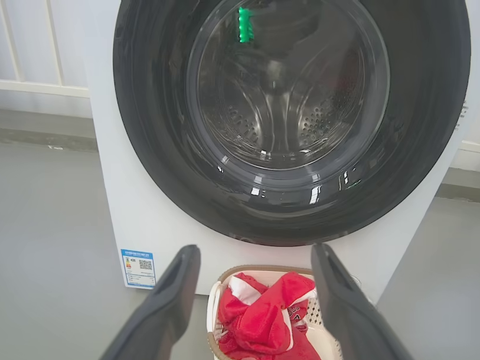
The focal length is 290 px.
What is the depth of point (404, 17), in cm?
34.9
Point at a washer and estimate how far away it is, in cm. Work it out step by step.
Location: (280, 136)
Edges: (99, 150), (456, 150)
Size in the image = 456 - 99 = 357 px
Physical size ~ 61.1 cm
Distance = focal length * physical size / size in the image = 290 * 61.1 / 357 = 49.6 cm
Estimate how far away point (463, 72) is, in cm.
37.4
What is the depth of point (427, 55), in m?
0.37
